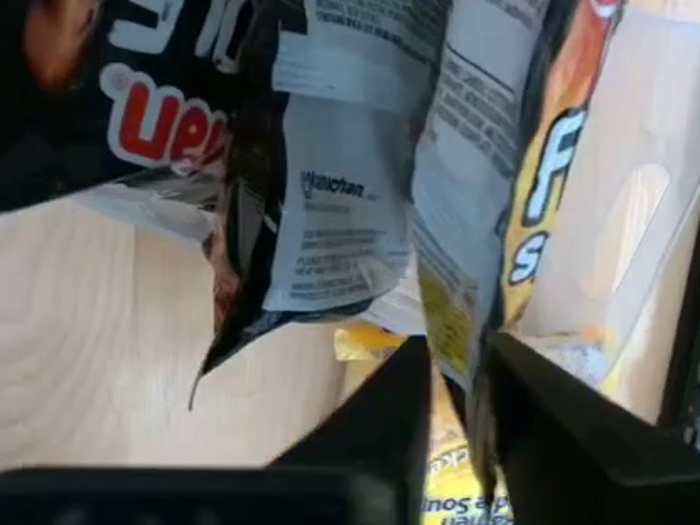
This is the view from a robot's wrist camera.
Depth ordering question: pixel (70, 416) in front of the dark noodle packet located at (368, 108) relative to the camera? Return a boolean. false
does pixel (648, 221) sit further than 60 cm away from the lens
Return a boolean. false
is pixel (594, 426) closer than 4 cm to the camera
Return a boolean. false
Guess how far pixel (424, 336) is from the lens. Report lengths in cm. around 10.2 cm
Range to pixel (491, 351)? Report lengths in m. around 0.092 m
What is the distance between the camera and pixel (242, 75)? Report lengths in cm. around 10.0 cm
